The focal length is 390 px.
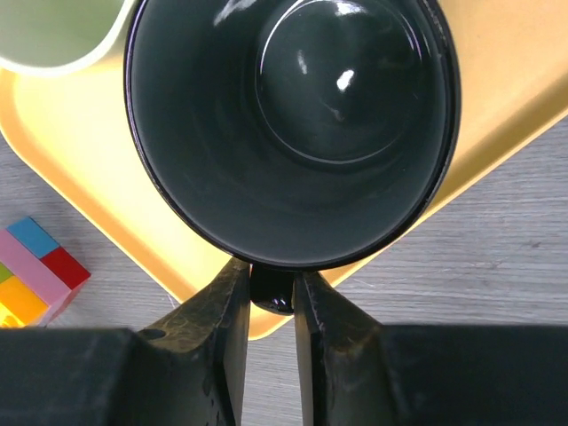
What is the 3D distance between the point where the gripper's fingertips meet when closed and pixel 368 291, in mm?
90

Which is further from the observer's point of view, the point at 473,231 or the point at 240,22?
the point at 473,231

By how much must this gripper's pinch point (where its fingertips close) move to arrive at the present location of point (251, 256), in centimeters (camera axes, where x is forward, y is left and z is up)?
(-3.5, 0.5, 0.7)

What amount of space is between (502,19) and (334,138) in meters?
0.078

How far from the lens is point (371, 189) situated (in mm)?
132

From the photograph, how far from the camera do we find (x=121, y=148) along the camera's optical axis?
226 millimetres

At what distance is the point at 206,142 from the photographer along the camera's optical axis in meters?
0.128

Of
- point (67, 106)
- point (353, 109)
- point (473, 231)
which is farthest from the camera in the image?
point (67, 106)

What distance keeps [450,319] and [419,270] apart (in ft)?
0.113

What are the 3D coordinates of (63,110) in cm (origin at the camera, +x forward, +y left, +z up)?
(22.7, 13.2, 6.1)

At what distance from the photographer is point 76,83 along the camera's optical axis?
21.6 centimetres

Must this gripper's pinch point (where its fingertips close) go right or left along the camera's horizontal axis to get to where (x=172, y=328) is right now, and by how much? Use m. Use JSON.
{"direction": "left", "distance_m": 0.018}

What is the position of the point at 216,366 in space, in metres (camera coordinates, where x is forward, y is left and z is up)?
(0.059, 0.011, -0.024)

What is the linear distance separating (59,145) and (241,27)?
16.6cm

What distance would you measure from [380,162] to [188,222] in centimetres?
7.5

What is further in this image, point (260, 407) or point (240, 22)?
point (260, 407)

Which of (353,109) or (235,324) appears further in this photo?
(353,109)

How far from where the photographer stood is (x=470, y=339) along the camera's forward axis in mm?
33

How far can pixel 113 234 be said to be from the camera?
0.801 feet

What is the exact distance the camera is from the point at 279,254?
116 millimetres

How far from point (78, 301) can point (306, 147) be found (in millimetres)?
249

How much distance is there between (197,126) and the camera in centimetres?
12.6

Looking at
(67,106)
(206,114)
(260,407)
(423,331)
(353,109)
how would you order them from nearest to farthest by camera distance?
(423,331) → (206,114) → (353,109) → (67,106) → (260,407)

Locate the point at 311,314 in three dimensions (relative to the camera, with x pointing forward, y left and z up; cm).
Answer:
(8.8, -0.6, -2.3)

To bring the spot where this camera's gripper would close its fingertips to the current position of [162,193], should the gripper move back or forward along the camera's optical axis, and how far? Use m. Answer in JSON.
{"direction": "back", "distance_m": 0.042}

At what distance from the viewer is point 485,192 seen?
177 millimetres

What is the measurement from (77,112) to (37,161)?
0.046m
